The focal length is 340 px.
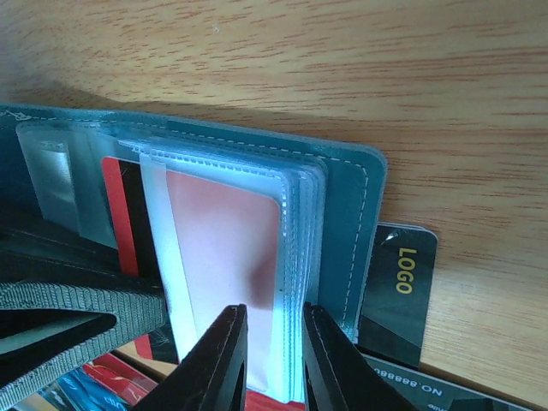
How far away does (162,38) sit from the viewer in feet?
0.272

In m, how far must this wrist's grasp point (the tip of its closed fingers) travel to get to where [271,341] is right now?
0.013

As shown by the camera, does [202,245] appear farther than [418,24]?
Yes

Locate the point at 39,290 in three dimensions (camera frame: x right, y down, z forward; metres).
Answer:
(-0.064, 0.024, 0.091)

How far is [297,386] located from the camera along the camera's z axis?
0.114 meters

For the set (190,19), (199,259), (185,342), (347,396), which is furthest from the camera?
(185,342)

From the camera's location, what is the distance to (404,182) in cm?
7.6

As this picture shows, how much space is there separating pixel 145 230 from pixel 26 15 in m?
0.071

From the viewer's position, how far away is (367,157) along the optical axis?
0.074 meters

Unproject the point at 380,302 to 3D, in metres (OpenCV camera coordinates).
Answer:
(0.031, 0.028, 0.095)

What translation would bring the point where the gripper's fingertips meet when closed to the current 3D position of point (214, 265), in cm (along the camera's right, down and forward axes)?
(-1.7, -1.5, 0.3)

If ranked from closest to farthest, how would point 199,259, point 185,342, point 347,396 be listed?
point 347,396, point 199,259, point 185,342

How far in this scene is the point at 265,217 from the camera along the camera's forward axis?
0.273 feet

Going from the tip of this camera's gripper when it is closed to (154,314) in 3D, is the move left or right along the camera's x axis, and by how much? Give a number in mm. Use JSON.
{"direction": "left", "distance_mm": 40}

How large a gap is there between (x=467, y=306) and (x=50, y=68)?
5.47 inches

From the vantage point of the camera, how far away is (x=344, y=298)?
94 mm

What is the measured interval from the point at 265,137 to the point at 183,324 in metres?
0.074

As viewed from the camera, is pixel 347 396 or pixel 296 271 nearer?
pixel 347 396

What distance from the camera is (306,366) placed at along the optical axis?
0.090 meters

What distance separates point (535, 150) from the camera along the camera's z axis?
62mm

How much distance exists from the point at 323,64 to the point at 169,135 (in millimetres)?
47

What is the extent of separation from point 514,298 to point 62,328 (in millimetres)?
133

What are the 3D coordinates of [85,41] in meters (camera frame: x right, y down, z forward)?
(-0.052, -0.045, 0.093)

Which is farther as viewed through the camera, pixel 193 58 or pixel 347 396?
pixel 193 58

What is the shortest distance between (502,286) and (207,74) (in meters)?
0.087

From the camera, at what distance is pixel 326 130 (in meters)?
0.077

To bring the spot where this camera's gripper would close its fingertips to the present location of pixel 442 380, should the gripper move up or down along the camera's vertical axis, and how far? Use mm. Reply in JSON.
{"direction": "down", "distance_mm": 19}
